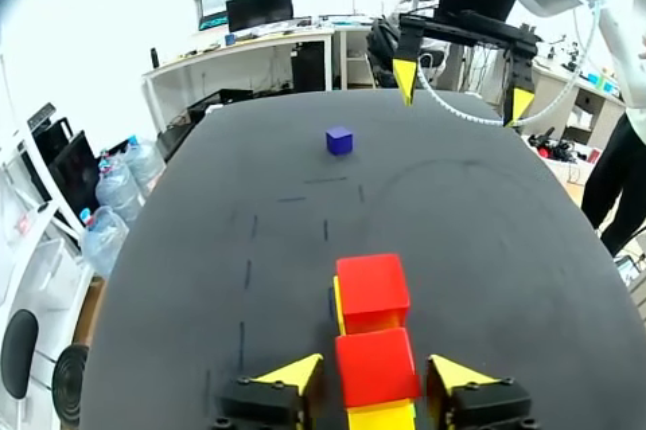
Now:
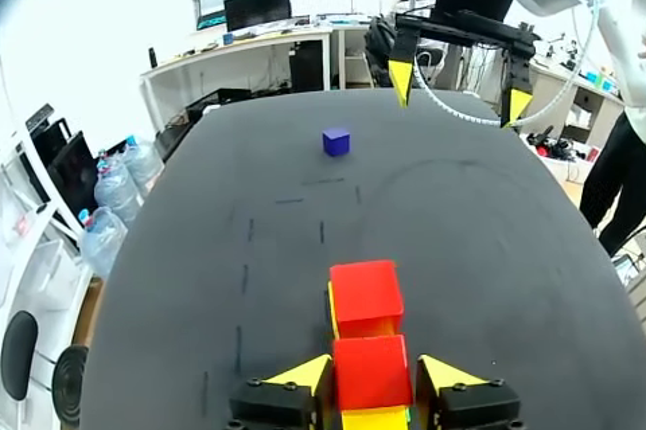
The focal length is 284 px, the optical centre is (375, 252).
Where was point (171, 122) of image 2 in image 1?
[173, 123]
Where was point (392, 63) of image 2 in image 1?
[397, 62]
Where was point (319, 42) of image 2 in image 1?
[321, 43]
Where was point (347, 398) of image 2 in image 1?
[352, 394]
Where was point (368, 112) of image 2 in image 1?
[370, 112]
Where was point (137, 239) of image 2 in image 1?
[139, 239]
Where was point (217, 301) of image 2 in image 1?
[219, 299]
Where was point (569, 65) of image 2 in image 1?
[570, 66]
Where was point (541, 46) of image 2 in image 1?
[543, 47]
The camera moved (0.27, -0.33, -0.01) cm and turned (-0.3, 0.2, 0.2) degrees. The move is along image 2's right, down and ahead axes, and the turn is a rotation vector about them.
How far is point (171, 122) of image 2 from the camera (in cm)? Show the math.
Same point in image 1: (173, 123)
Lens distortion: too large to triangulate
Depth by eye: about 210.4 cm
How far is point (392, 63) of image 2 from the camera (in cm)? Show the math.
Same point in image 1: (397, 62)
Lens distortion: too large to triangulate
Depth by eye: about 20.2 cm
